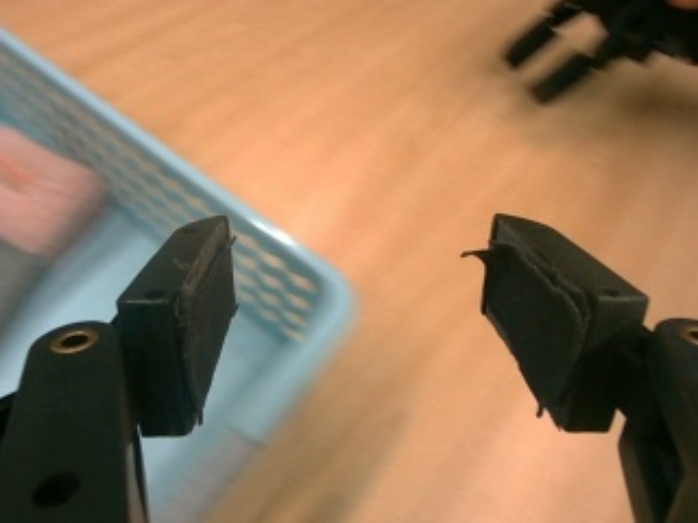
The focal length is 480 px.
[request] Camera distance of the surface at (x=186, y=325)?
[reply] Approx. 74 mm.
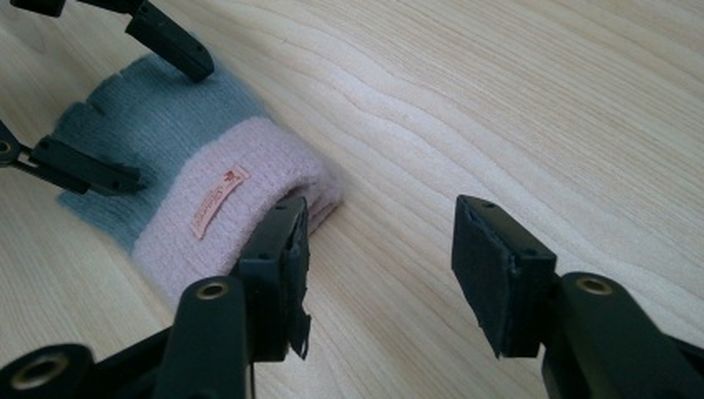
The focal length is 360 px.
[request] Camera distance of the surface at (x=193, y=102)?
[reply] Approx. 191 mm.
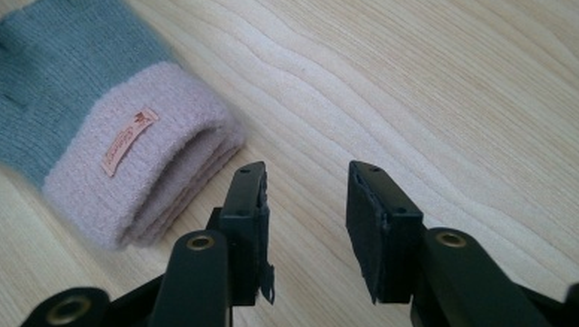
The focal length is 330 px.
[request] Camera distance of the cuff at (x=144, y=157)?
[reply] Approx. 131 mm.
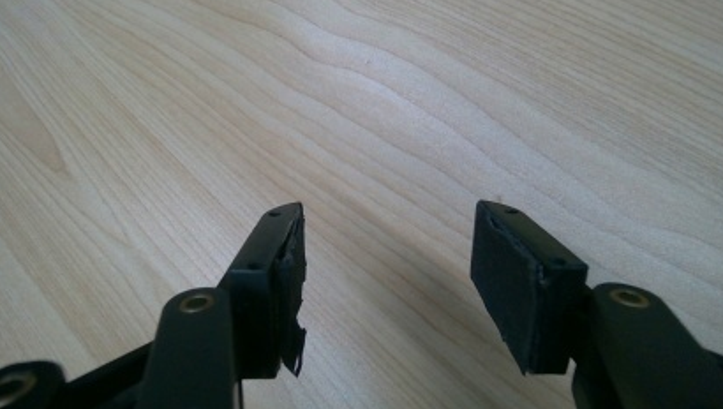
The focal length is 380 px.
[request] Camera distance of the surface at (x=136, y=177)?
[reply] Approx. 160 mm.
